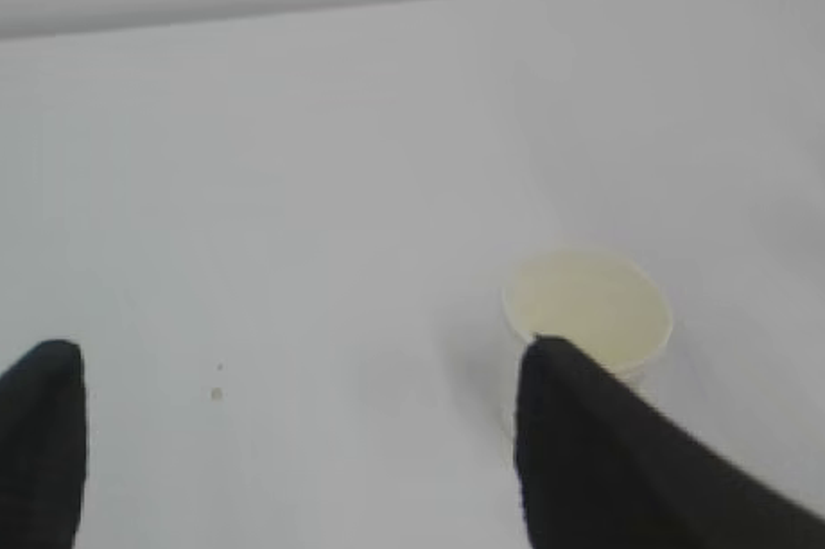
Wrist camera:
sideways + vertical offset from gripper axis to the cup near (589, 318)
Go 14.4 centimetres right and 14.6 centimetres down.
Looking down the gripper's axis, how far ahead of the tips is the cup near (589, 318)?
28.0 centimetres along the approach axis.
